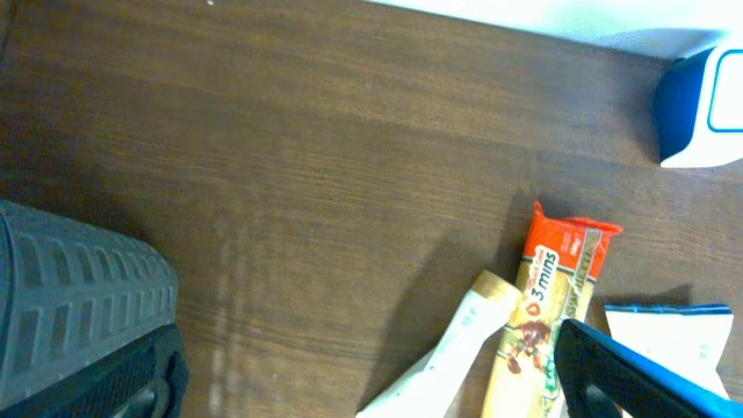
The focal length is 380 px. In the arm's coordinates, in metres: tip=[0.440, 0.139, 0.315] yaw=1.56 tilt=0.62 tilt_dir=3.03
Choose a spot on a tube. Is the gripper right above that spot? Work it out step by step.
Tube: pixel (419, 396)
Where the gripper would land: (349, 285)
Offset right in the picture ≈ 0.078 m
Offset up in the picture ≈ -0.116 m
Picture right, in the arm's axes = (cos(yaw), sin(yaw)) = (cos(1.56), sin(1.56)) = (0.011, 1.000)
Picture up, in the arm's axes = (-sin(yaw), cos(yaw)) = (-1.000, 0.011)
Move = offset right × picture right + offset up × picture up = 0.078 × (0.011, 1.000) + (-0.116) × (-1.000, 0.011) = (0.117, 0.077) m
Goal = tip + move = (0.440, 0.139) + (0.117, 0.077) = (0.557, 0.216) m
Length of the move = √(0.117² + 0.077²) = 0.140 m
Lined up (within 0.02 m)? 0.140 ≥ 0.02, so no
